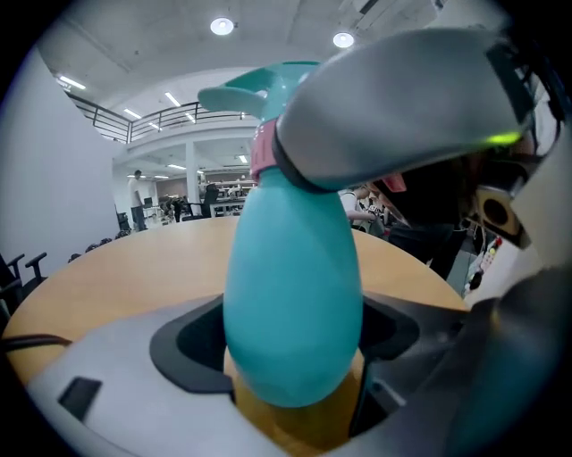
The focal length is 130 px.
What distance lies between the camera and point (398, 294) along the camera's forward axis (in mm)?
135

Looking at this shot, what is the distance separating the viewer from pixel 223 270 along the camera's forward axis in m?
0.205

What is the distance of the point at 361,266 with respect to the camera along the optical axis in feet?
0.704

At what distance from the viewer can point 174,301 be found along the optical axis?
0.420 ft

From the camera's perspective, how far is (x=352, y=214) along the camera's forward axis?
1161 millimetres

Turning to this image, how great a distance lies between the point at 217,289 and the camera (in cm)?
15.9
